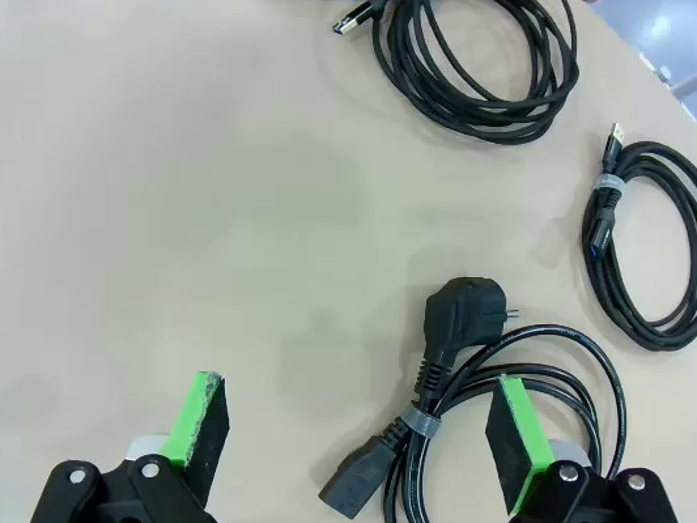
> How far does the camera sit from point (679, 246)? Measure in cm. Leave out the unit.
31.1
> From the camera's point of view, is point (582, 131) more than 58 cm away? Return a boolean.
False
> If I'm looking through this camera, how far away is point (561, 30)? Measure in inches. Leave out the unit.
12.3
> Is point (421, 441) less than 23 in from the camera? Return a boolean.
True
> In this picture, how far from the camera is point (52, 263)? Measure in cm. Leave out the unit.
22.7
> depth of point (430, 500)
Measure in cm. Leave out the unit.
25.0
